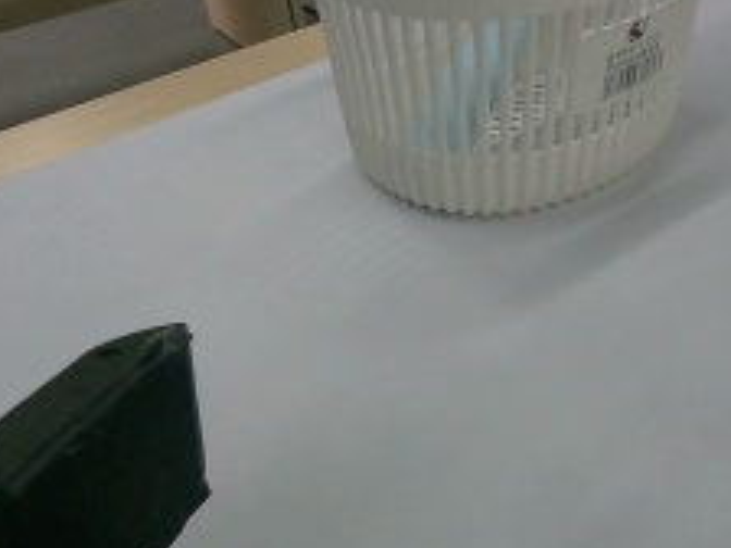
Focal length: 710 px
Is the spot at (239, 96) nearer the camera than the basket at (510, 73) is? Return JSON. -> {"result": false}
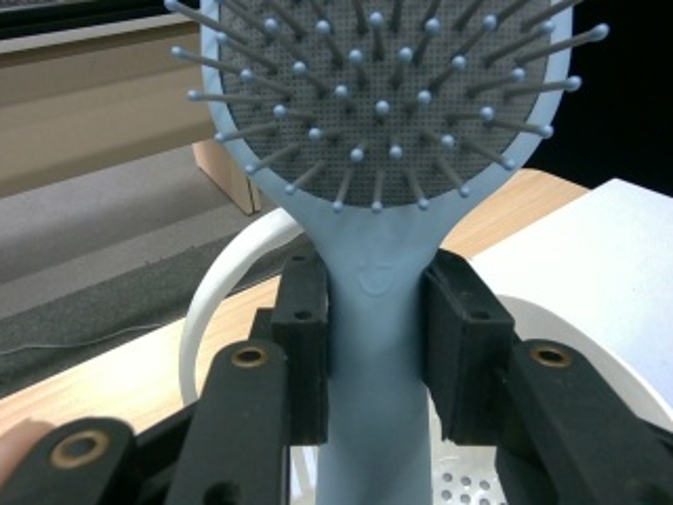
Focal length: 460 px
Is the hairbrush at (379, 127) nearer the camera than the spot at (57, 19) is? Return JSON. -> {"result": true}
